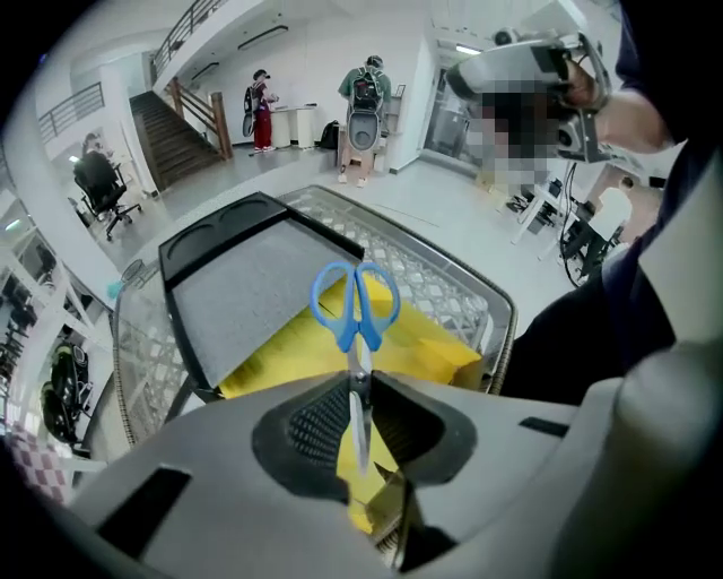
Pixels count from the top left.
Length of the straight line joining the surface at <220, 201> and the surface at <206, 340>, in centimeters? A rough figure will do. Just about 190 centimeters.
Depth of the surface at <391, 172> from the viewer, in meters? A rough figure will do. That's 2.59 meters.
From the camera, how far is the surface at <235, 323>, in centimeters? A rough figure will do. It's 13 centimeters away.
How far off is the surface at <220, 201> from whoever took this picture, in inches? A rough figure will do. 50 inches.
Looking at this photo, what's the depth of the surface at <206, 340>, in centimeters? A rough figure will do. About 12 centimeters from the camera.
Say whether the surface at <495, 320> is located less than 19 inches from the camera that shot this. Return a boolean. True
